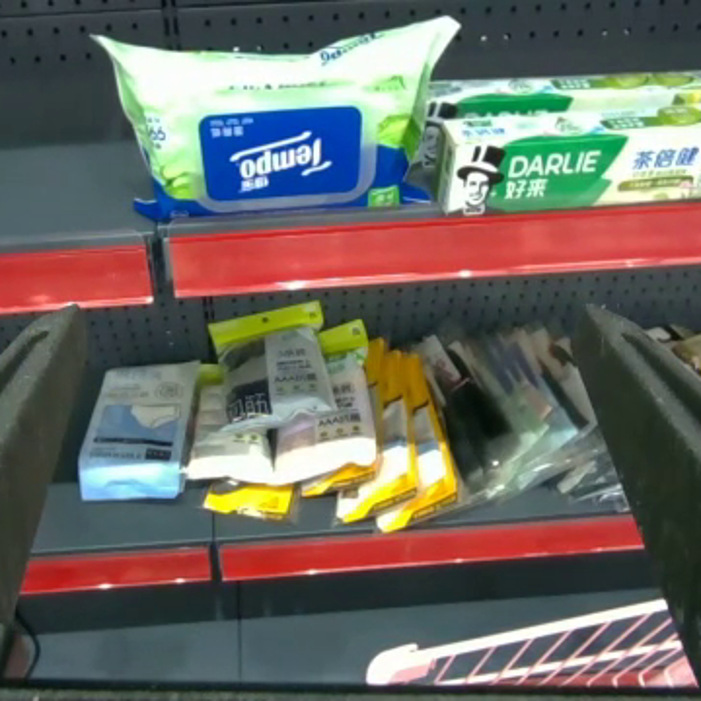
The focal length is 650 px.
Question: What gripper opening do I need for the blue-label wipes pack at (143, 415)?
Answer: 12.0 centimetres

